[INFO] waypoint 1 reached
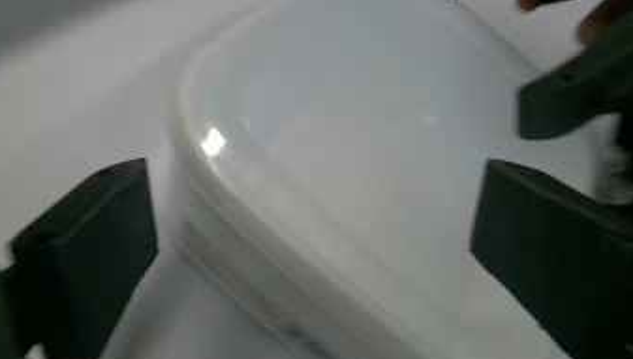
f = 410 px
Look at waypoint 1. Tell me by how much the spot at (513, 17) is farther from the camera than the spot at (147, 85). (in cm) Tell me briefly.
By about 15.5 centimeters.
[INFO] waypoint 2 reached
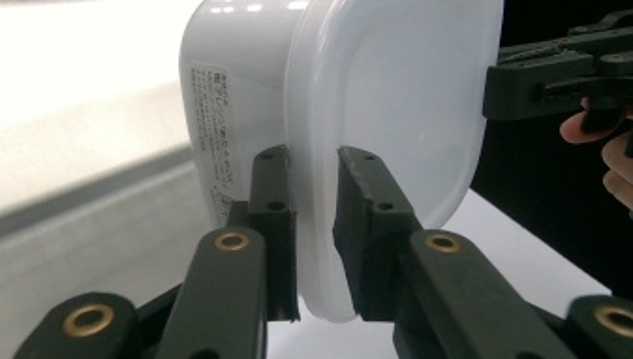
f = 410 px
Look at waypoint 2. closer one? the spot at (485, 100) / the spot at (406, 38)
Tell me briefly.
The spot at (406, 38).
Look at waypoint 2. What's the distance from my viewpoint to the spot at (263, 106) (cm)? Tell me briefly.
About 14.0 centimeters from the camera.
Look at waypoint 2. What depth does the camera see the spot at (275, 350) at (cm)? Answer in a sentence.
Its depth is about 34.6 centimeters.
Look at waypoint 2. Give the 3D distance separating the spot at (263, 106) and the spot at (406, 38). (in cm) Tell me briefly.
Approximately 5.7 centimeters.
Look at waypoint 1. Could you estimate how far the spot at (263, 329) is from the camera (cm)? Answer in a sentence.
It's 13.8 centimeters away.
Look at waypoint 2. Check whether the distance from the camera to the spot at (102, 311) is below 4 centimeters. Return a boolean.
False
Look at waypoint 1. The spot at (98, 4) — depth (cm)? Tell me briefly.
17.2 centimeters from the camera.
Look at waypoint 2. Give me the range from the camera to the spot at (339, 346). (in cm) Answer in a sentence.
It's about 36.9 centimeters away.
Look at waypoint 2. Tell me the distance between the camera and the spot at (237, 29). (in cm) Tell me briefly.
Maybe 14.7 centimeters.
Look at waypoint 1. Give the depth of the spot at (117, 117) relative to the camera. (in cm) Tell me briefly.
Looks like 15.2 centimeters.
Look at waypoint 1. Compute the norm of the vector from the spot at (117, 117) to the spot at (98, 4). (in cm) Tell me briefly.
About 5.9 centimeters apart.
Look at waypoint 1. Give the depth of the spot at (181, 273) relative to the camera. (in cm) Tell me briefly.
Close to 13.5 centimeters.
